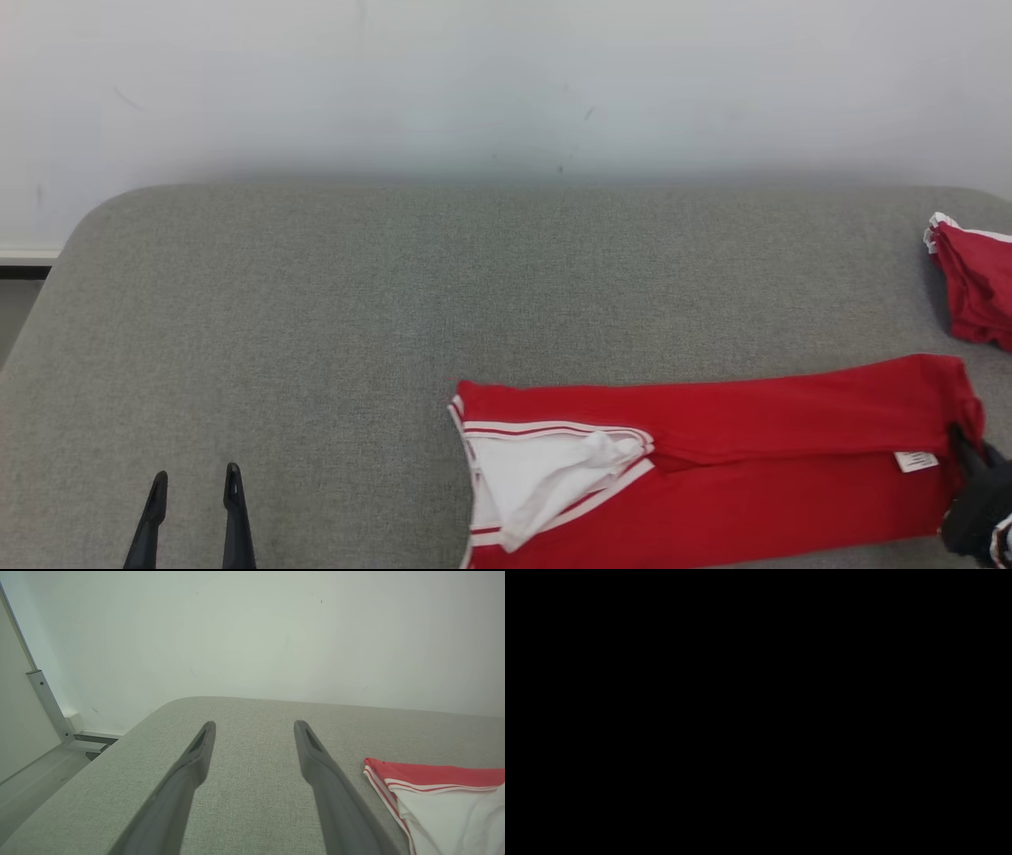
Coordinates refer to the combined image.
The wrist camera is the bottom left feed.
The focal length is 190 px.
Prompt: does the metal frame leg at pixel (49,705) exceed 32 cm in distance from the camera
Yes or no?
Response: yes

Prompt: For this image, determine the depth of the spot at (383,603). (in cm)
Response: 50.7 cm

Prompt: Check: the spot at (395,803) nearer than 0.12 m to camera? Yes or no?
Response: no

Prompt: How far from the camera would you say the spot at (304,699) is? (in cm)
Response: 66.4 cm

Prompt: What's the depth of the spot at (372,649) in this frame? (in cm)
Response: 56.4 cm

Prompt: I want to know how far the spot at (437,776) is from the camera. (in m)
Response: 0.246 m

